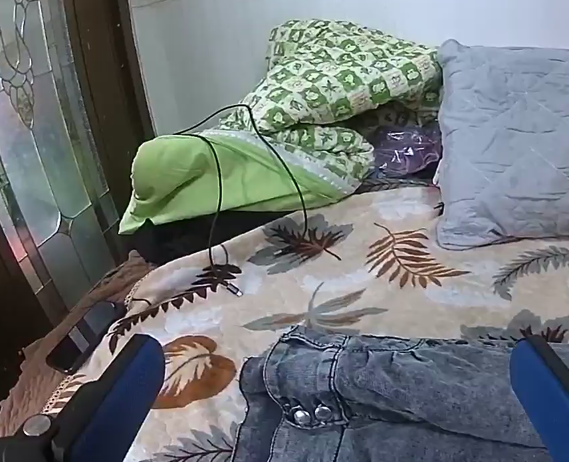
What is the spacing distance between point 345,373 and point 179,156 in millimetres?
452

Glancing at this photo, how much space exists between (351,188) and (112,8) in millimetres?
891

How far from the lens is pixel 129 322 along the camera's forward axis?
53.1 centimetres

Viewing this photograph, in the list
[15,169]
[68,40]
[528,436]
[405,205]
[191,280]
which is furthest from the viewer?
[68,40]

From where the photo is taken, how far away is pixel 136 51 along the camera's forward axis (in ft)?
3.571

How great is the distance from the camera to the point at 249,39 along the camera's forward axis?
1058 mm

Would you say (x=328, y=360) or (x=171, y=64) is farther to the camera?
(x=171, y=64)

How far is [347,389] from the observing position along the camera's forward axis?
33.8 cm

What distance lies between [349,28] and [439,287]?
2.079ft

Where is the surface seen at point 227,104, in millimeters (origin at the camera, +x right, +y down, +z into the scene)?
(-178, -379, 1189)

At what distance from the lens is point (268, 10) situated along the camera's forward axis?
99.6cm

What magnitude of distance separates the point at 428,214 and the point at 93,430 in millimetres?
680

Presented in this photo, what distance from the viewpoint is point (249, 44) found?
1067 millimetres

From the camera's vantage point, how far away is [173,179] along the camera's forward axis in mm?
662

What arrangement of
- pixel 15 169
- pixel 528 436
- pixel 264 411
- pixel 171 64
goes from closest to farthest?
pixel 528 436, pixel 264 411, pixel 15 169, pixel 171 64

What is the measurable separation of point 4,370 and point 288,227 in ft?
2.388

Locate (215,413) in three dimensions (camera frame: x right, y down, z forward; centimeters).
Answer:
(-7.8, 19.4, 40.2)

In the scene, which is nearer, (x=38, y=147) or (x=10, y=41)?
(x=10, y=41)

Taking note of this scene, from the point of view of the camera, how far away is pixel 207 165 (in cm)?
65.7

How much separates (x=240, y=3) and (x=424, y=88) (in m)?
0.611

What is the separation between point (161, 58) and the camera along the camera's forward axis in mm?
1177

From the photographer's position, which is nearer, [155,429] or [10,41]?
[155,429]

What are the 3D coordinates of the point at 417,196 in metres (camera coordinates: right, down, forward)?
(0.243, -0.063, 0.720)
